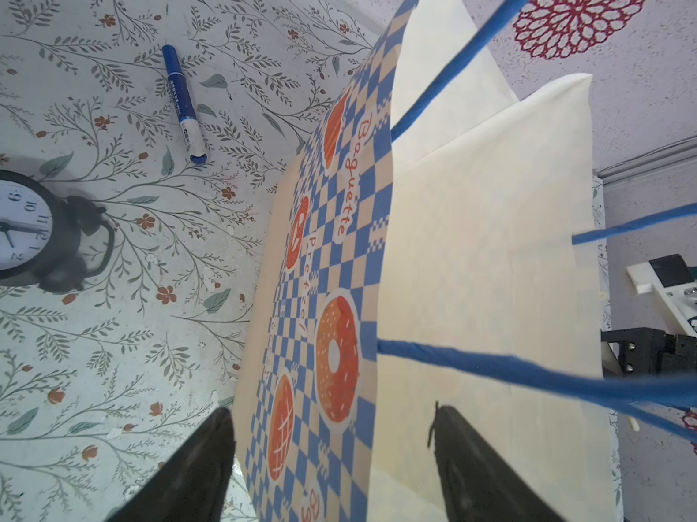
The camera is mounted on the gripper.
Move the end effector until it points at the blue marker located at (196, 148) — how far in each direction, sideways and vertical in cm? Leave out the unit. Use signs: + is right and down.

-15.2, -3.9

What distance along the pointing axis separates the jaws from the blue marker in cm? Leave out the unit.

28.4

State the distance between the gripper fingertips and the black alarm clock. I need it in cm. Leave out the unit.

31.8

